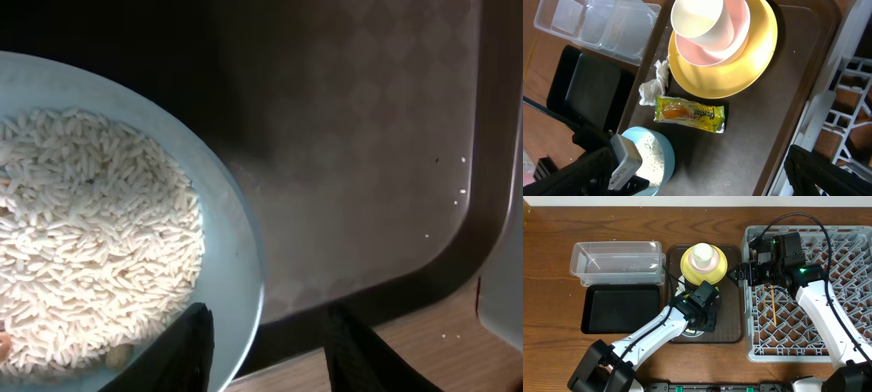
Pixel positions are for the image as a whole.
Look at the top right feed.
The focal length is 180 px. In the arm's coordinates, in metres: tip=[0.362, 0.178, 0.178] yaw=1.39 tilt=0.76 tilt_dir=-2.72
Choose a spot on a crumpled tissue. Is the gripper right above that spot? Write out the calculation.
Crumpled tissue: pixel (654, 81)
Spot straight below the gripper: (756, 141)
Gap right in the picture: about -0.174 m
Gap up in the picture: about 0.103 m
Picture right, in the arm's axes = (cos(yaw), sin(yaw)) = (cos(1.39), sin(1.39)) = (0.180, 0.984)
Picture up, in the arm's axes = (-sin(yaw), cos(yaw)) = (-0.984, 0.180)
Move = gap right * picture right + gap up * picture up = -0.174 * (0.180, 0.984) + 0.103 * (-0.984, 0.180) = (-0.133, -0.153) m
Target = tip + move = (0.362, 0.178) + (-0.133, -0.153) = (0.229, 0.025) m
Distance to move = sqrt((-0.133)^2 + (-0.153)^2) = 0.203 m
Lined up (within 0.02 m)? 0.203 >= 0.02, so no
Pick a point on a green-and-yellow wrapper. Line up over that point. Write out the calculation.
Green-and-yellow wrapper: pixel (688, 113)
Spot straight below the gripper: (756, 141)
Gap right in the picture: about -0.108 m
Gap up in the picture: about 0.044 m
Picture right, in the arm's axes = (cos(yaw), sin(yaw)) = (cos(1.39), sin(1.39)) = (0.180, 0.984)
Picture up, in the arm's axes = (-sin(yaw), cos(yaw)) = (-0.984, 0.180)
Move = gap right * picture right + gap up * picture up = -0.108 * (0.180, 0.984) + 0.044 * (-0.984, 0.180) = (-0.063, -0.098) m
Target = tip + move = (0.362, 0.178) + (-0.063, -0.098) = (0.299, 0.080) m
Distance to move = sqrt((-0.063)^2 + (-0.098)^2) = 0.117 m
Lined up before the move (within 0.02 m)? 0.117 >= 0.02, so no
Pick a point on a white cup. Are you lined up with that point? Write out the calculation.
White cup: pixel (697, 16)
Spot straight below the gripper: (756, 141)
Gap right in the picture: about -0.051 m
Gap up in the picture: about 0.164 m
Picture right, in the arm's axes = (cos(yaw), sin(yaw)) = (cos(1.39), sin(1.39)) = (0.180, 0.984)
Picture up, in the arm's axes = (-sin(yaw), cos(yaw)) = (-0.984, 0.180)
Move = gap right * picture right + gap up * picture up = -0.051 * (0.180, 0.984) + 0.164 * (-0.984, 0.180) = (-0.171, -0.021) m
Target = tip + move = (0.362, 0.178) + (-0.171, -0.021) = (0.191, 0.157) m
Distance to move = sqrt((-0.171)^2 + (-0.021)^2) = 0.172 m
Lined up (within 0.02 m)? 0.172 >= 0.02, so no
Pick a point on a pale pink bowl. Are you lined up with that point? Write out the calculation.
Pale pink bowl: pixel (737, 33)
Spot straight below the gripper: (756, 141)
Gap right in the picture: about -0.010 m
Gap up in the picture: about 0.152 m
Picture right, in the arm's axes = (cos(yaw), sin(yaw)) = (cos(1.39), sin(1.39)) = (0.180, 0.984)
Picture up, in the arm's axes = (-sin(yaw), cos(yaw)) = (-0.984, 0.180)
Move = gap right * picture right + gap up * picture up = -0.010 * (0.180, 0.984) + 0.152 * (-0.984, 0.180) = (-0.151, 0.018) m
Target = tip + move = (0.362, 0.178) + (-0.151, 0.018) = (0.211, 0.196) m
Distance to move = sqrt((-0.151)^2 + 0.018^2) = 0.152 m
Lined up (within 0.02 m)? 0.152 >= 0.02, so no
